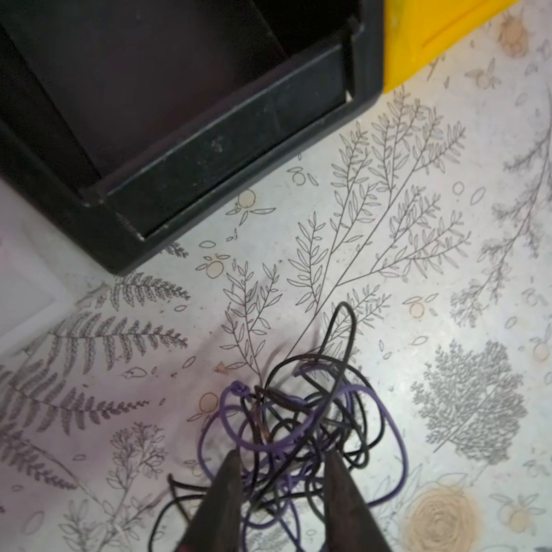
If I pad the canvas so the yellow bin at (425,25) ends up centred, which side needs the extra padding, right or left?
A: left
B: right
B: right
If the camera pans right, does the yellow bin at (425,25) leave the frame earlier or later than whatever is at the centre right now?
A: later
B: earlier
A: later
